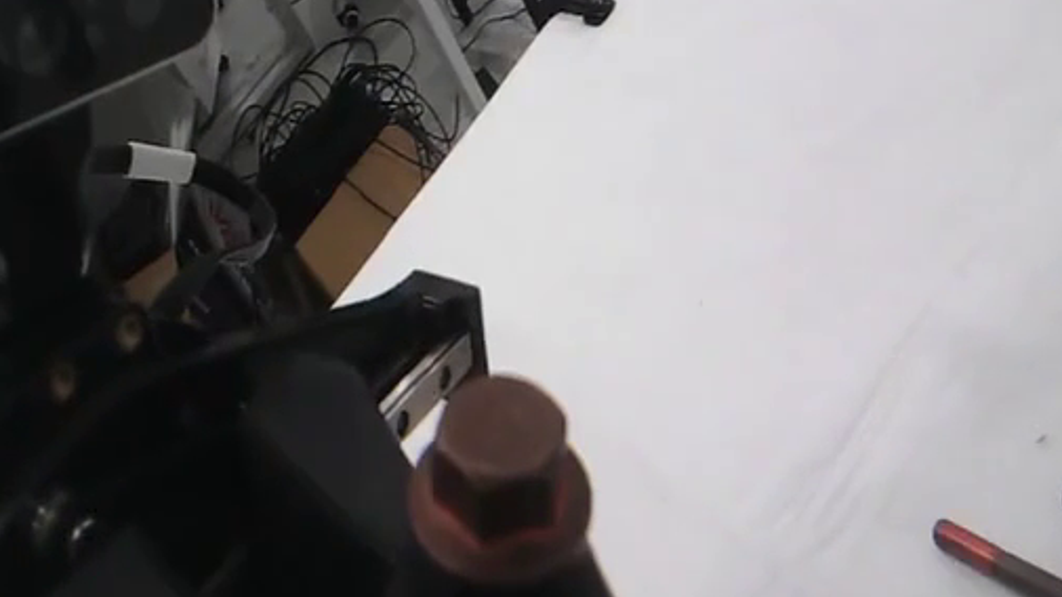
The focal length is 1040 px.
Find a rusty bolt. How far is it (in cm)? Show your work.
Location: (497, 486)
Endpoints: (500, 377), (500, 581)
Apparent size = 581 − 377 = 204 px
Physical size ≈ 1.8 cm
Depth = focal length × physical size ÷ apparent size = 1040 × 1.8 ÷ 204 = 9.2 cm
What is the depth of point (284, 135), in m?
1.296
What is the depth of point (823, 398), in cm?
42.6
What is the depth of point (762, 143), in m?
0.528
